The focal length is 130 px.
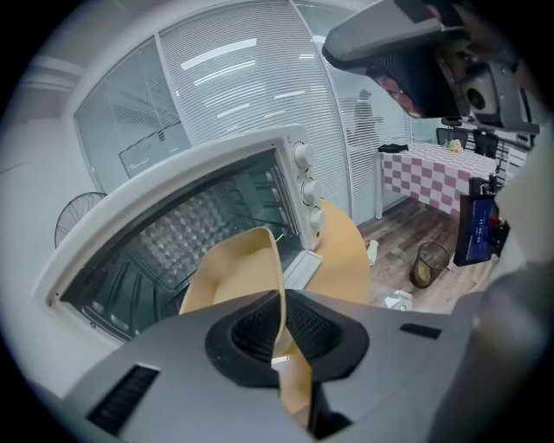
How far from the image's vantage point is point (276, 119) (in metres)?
0.750

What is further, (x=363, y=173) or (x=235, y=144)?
(x=363, y=173)

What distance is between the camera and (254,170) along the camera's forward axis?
22.6 cm

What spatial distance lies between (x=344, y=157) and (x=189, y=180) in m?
1.192

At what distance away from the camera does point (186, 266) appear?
1.008ft

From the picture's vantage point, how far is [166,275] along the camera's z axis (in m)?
0.268

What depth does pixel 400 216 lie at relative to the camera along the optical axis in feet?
3.849

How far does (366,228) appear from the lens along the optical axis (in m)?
1.212

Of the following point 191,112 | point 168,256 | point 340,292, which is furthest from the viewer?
point 191,112

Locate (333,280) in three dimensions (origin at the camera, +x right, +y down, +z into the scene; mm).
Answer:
(106, 114, 231)

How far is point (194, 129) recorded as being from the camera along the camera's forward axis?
0.652 metres

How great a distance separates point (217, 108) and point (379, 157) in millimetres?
1336

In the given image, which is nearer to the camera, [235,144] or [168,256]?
[235,144]

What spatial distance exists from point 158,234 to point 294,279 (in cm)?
33.1

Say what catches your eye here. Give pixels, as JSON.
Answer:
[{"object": "container", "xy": [229, 277]}]

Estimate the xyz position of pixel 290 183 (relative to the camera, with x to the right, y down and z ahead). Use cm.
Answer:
(1.8, -6.1, 20.1)

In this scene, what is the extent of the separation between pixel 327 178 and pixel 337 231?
2.737 feet

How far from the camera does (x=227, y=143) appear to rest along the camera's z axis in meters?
0.113
